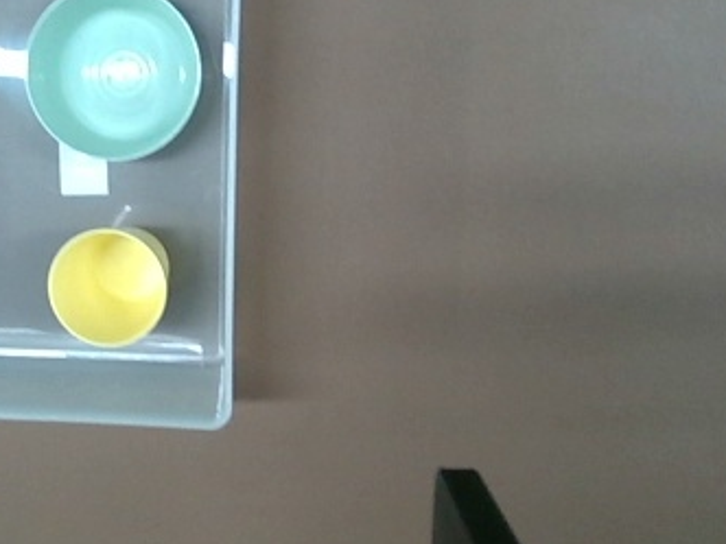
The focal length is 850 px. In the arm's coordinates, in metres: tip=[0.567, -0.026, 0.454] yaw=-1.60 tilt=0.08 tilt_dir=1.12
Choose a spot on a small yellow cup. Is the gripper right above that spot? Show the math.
Small yellow cup: pixel (110, 274)
Going straight down, the gripper lands at: (271, 244)
Gap right in the image ≈ -0.110 m
Gap up in the image ≈ -0.015 m
Image right, in the arm's axes = (cos(yaw), sin(yaw)) = (cos(-1.60), sin(-1.60)) = (-0.029, -1.000)
Image up, in the arm's axes = (-sin(yaw), cos(yaw)) = (1.000, -0.029)
Move = gap right · image right + gap up · image up = -0.110 · (-0.029, -1.000) + (-0.015) · (1.000, -0.029) = (-0.012, 0.110) m
Target = tip + move = (0.567, -0.026) + (-0.012, 0.110) = (0.555, 0.084) m
Distance to move = √((-0.012)² + 0.110²) = 0.111 m
Lined up (within 0.02 m)? 0.111 ≥ 0.02, so no
